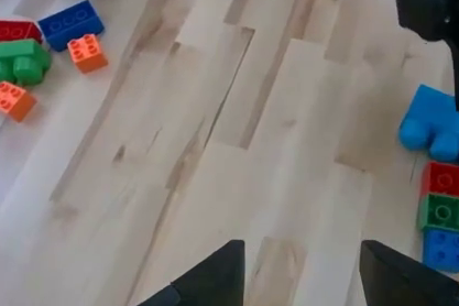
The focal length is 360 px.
1. Printed on a clear overhead transparency and flipped over, which side of the blue brick at (76, 22) would the tiny blue one-stud block at (446, 243) show up on, left or right?
A) left
B) right
A
2. If the blue brick at (76, 22) were packed so it is in the same image column as the tiny blue one-stud block at (446, 243), would that mean pushing it right?
A) no
B) yes
B
3. If the wrist camera were remounted upside down, on which side of the gripper would the chunky green plastic brick at (15, 61) show up in its photos, left or right?
A) right
B) left
A
4. If a flashlight at the chunky green plastic brick at (15, 61) were aimed straight at the small orange brick at (88, 57), which way across the photo would its beam point, right or left?
A) left
B) right
B
